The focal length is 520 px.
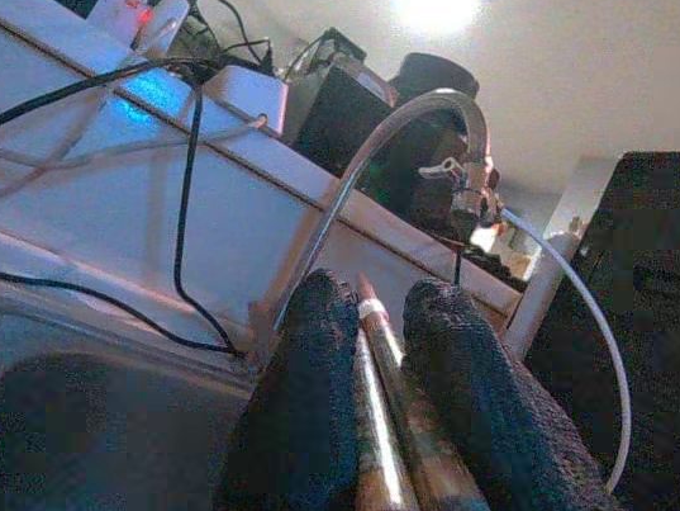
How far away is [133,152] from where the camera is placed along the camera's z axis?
510 millimetres

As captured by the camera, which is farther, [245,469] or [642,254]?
[642,254]

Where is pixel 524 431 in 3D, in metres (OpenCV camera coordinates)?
(0.022, 0.021, 0.060)

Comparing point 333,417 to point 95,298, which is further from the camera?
point 95,298

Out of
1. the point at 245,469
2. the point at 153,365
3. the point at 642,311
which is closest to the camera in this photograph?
the point at 245,469

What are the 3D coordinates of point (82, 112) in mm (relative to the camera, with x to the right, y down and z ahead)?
(-242, -134, 469)

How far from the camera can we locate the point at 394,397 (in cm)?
7.2

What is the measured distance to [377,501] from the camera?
0.184ft

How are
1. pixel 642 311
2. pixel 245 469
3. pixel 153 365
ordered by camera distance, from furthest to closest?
pixel 642 311 > pixel 153 365 > pixel 245 469

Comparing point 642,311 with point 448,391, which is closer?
point 448,391

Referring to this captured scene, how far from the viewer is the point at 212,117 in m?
0.51

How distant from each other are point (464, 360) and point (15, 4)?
501 millimetres

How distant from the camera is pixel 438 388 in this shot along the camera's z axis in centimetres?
6.9

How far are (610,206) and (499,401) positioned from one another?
26.56 inches

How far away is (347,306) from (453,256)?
2.121 feet

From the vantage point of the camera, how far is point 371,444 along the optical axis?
2.47 inches

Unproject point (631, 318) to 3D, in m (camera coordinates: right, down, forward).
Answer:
(0.327, 0.072, 0.570)

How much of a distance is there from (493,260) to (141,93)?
583 millimetres

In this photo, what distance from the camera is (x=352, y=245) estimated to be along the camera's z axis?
0.66m

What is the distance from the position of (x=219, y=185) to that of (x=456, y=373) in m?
0.52

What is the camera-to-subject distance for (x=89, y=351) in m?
0.42

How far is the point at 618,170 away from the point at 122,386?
25.21 inches

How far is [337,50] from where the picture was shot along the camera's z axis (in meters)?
0.81
